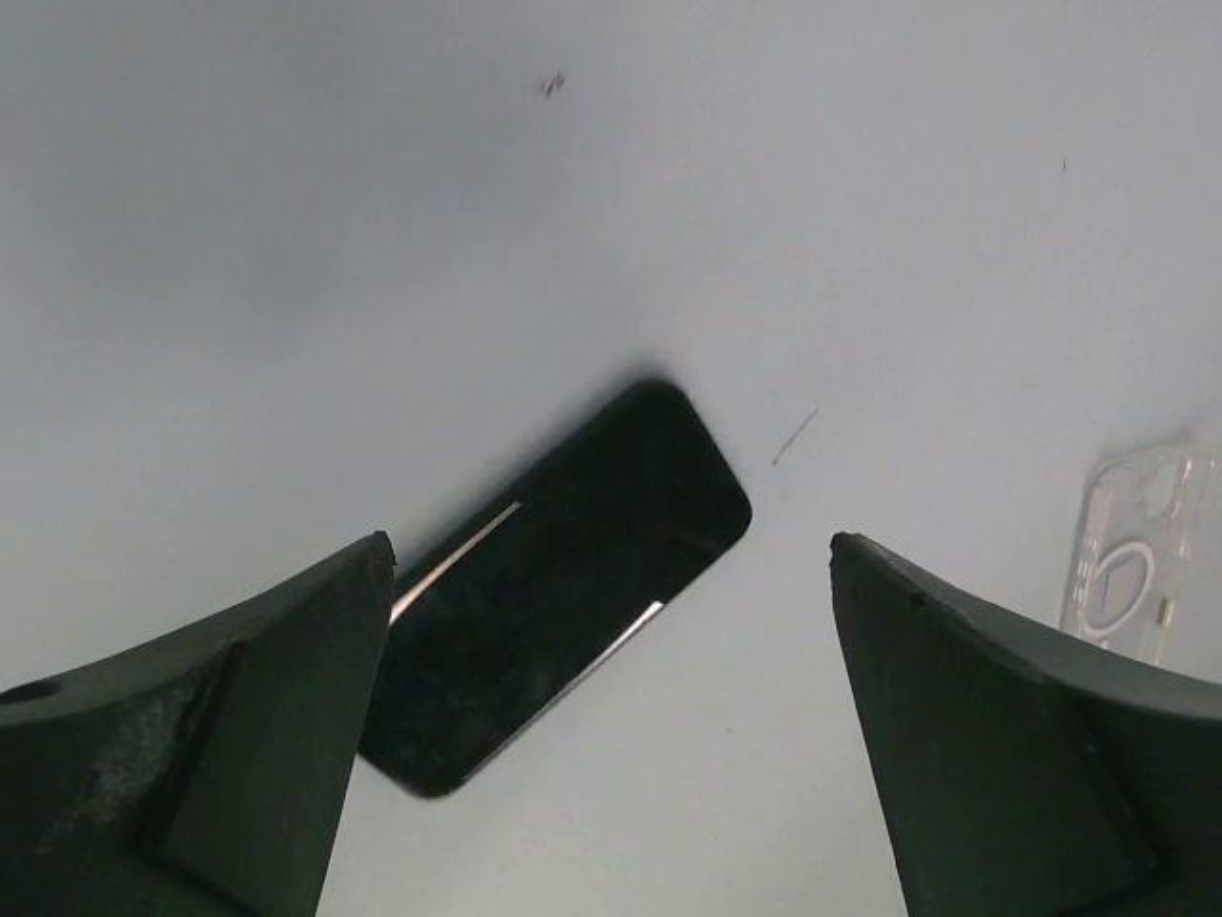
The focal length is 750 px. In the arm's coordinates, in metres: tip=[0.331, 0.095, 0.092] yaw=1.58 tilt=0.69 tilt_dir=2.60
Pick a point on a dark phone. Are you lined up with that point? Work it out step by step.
Dark phone: at (537, 591)
Spot straight below the gripper: (503, 450)
Offset right in the image ≈ 0.009 m
Offset up in the image ≈ -0.048 m
Image right, in the arm's axes = (cos(yaw), sin(yaw)) = (cos(1.58), sin(1.58)) = (-0.009, 1.000)
Image up, in the arm's axes = (-sin(yaw), cos(yaw)) = (-1.000, -0.009)
Move = offset right * image right + offset up * image up = 0.009 * (-0.009, 1.000) + (-0.048) * (-1.000, -0.009) = (0.048, 0.009) m
Goal = tip + move = (0.331, 0.095) + (0.048, 0.009) = (0.379, 0.104) m
Distance to move = sqrt(0.048^2 + 0.009^2) = 0.049 m
Lined up (within 0.02 m)? 0.049 >= 0.02, so no
